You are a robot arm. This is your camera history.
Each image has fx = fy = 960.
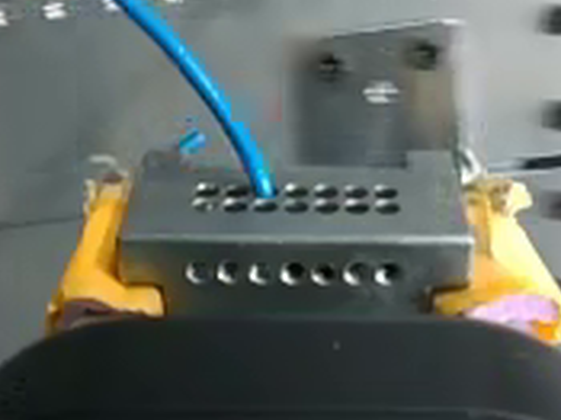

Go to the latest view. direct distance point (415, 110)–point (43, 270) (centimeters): 14.5
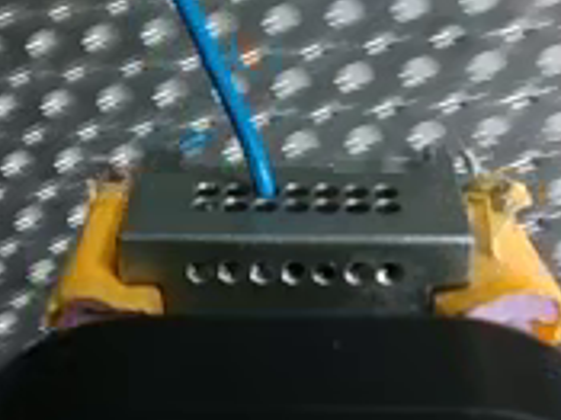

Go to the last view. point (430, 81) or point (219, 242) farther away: point (430, 81)
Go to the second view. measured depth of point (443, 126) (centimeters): 30.2
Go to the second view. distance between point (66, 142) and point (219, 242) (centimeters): 22.2
